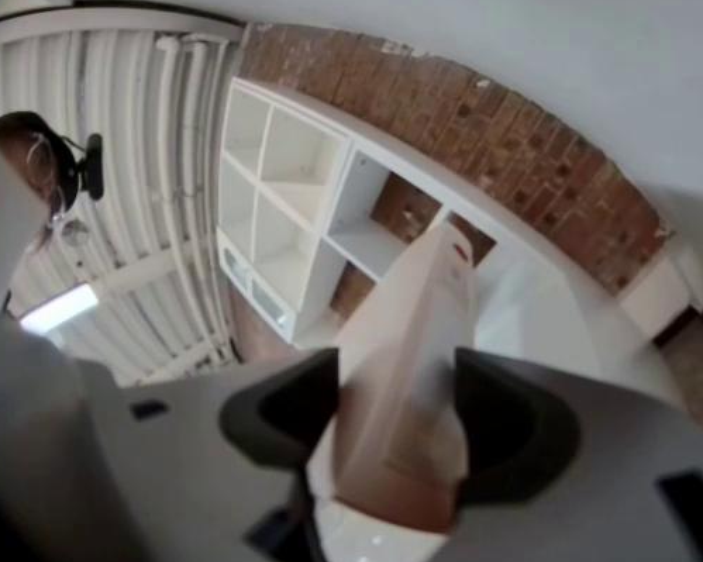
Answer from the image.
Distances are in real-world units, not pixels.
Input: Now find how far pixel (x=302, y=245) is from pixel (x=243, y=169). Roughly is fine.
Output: 18 inches
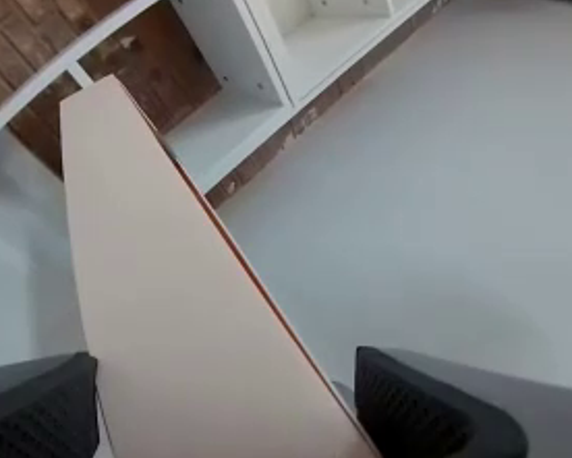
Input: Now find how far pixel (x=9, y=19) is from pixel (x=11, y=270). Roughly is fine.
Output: 19 inches
